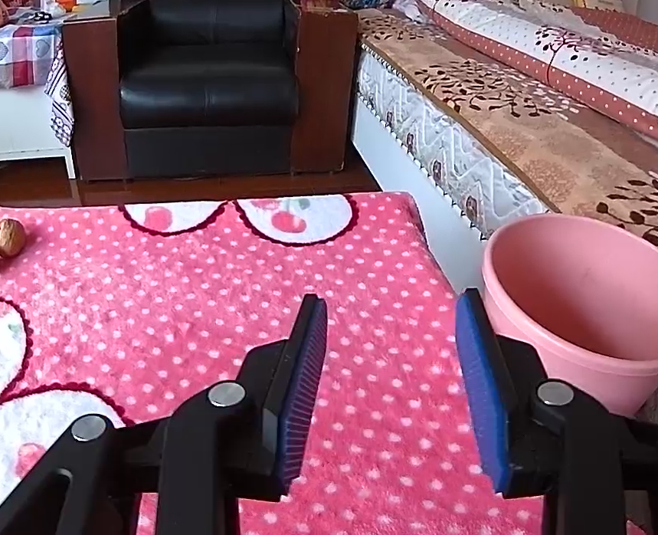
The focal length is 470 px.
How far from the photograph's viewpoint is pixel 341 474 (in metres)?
0.27

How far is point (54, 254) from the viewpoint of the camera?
39.7cm

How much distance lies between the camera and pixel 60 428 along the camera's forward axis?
10.47 inches

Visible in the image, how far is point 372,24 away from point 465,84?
66.3 cm

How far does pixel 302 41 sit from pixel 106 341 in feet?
3.81

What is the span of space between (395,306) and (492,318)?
8.1 cm

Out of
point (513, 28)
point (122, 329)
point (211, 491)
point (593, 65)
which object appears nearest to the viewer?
point (211, 491)

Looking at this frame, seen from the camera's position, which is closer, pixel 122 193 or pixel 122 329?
pixel 122 329

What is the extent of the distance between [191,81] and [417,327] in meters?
1.18

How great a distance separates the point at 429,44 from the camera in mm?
1165

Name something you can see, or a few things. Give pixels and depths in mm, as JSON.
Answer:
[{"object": "bed", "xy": [656, 108], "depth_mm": 616}, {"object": "pink dotted blanket", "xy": [204, 292], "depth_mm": 385}, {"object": "black armchair", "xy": [208, 54], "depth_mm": 1408}, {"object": "pink plastic bin", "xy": [591, 307], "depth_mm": 479}]

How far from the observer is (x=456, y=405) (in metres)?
0.30

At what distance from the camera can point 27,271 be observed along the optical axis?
0.37 m

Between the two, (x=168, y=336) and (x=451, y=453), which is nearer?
(x=451, y=453)

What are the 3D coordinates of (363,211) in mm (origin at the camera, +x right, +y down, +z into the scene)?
(35, -57, 481)

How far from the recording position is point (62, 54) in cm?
111.2

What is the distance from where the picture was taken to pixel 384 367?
1.101 feet

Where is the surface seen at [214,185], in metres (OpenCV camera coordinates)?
(-0.365, -0.248, 1.452)
